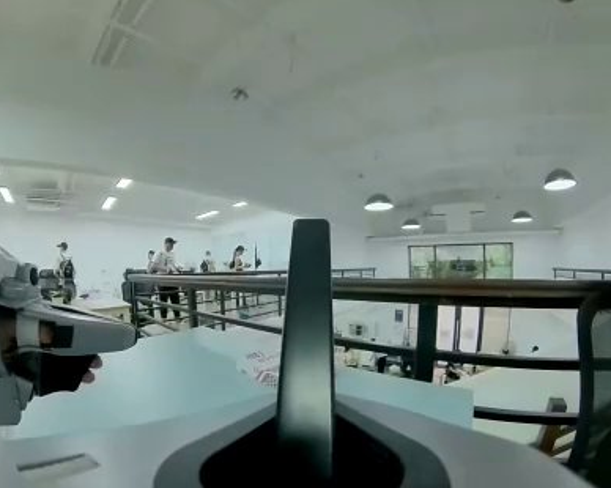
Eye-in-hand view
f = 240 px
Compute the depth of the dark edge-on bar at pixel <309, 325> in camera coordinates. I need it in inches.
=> 3.2 in.
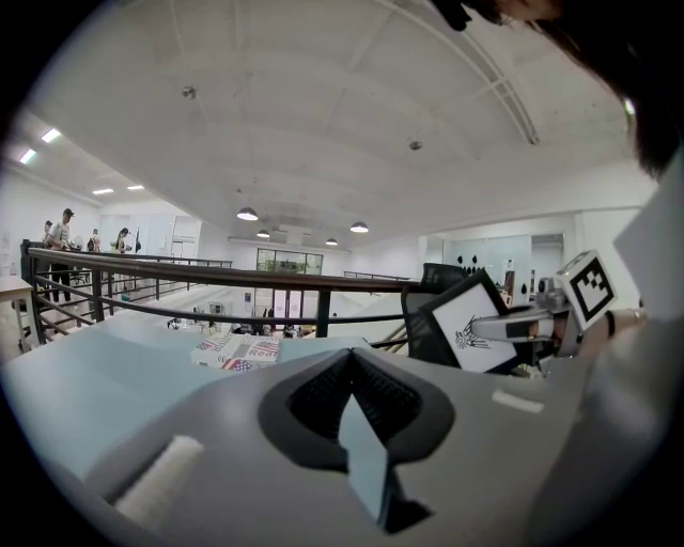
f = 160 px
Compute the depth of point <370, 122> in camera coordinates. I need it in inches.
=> 84.7 in.
